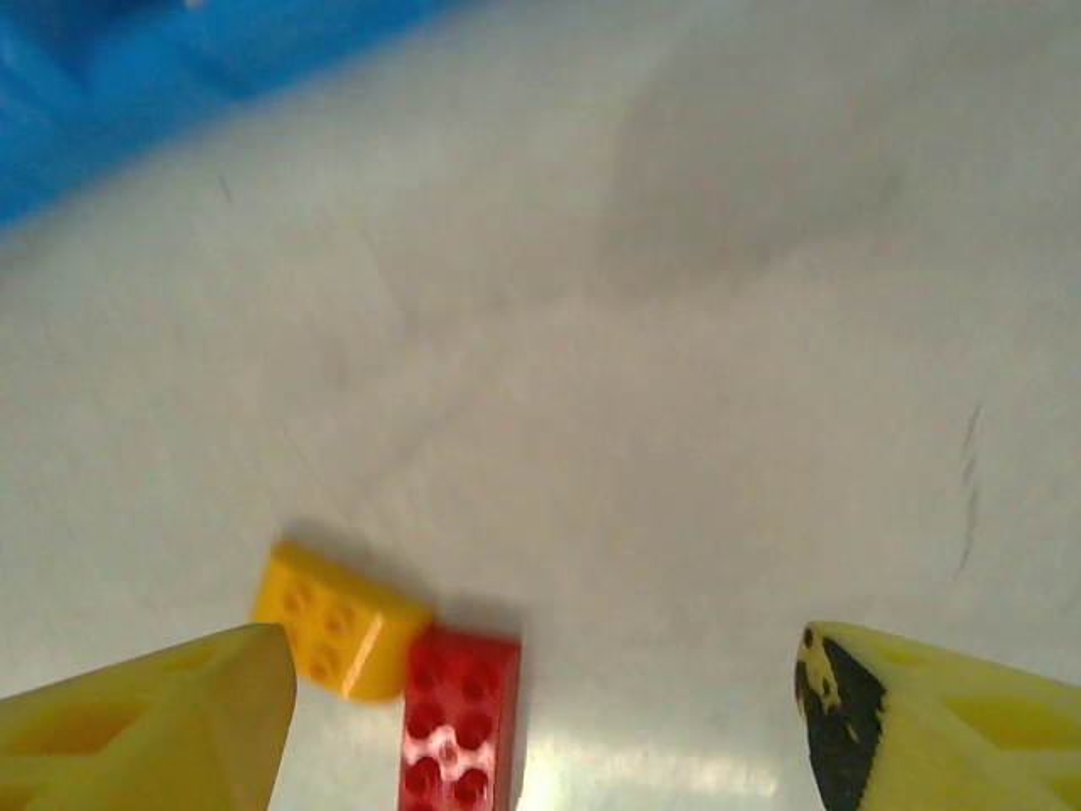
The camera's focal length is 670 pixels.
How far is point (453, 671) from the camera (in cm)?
20.5
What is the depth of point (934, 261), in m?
0.18
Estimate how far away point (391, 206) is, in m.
0.23
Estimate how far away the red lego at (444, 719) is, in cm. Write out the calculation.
Actual size: about 3.4 cm
Edges: (405, 717), (514, 724)
Size in the image = sqrt((514 - 405)^2 + (724 - 717)^2) = 109 px
Distance = focal length * actual size / size in the image = 670 * 3.4 / 109 = 20.9 cm
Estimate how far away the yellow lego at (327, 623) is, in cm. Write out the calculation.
Actual size: about 5.5 cm
Edges: (258, 590), (404, 660)
Size in the image = sqrt((404 - 258)^2 + (660 - 590)^2) = 162 px
Distance = focal length * actual size / size in the image = 670 * 5.5 / 162 = 22.7 cm
